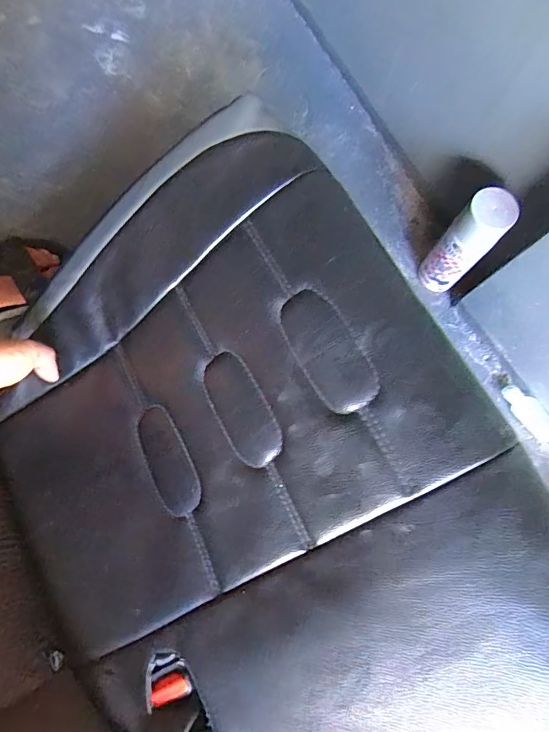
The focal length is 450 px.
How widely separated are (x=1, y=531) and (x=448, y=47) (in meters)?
1.050

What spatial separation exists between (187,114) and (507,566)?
0.848m

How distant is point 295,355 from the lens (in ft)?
1.359

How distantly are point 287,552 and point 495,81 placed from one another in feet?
2.833

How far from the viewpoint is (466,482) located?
0.355 m

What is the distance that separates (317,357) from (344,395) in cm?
4.2

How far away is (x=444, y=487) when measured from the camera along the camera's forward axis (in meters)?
0.358

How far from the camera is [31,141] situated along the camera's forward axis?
2.670 ft

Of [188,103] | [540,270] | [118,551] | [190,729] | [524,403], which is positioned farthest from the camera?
[188,103]

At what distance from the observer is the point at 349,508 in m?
0.384

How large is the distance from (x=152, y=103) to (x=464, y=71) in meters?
0.593

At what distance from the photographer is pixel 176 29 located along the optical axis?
0.871m

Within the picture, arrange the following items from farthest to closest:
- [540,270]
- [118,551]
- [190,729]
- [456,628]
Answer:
[540,270] → [118,551] → [190,729] → [456,628]

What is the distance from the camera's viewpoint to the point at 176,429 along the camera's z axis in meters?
0.477

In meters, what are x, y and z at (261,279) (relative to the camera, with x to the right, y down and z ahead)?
(-0.013, -0.083, 0.433)

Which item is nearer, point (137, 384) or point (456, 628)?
point (456, 628)

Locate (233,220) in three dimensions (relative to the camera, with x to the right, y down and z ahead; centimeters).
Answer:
(-4.1, -14.6, 45.2)

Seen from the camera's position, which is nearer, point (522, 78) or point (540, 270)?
point (540, 270)

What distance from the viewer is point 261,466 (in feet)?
1.408

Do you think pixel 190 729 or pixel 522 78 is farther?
pixel 522 78

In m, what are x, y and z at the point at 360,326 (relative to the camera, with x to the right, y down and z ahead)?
(0.075, -0.034, 0.394)

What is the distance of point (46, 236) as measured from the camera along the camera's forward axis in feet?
2.534

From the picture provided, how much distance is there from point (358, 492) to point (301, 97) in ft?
2.545
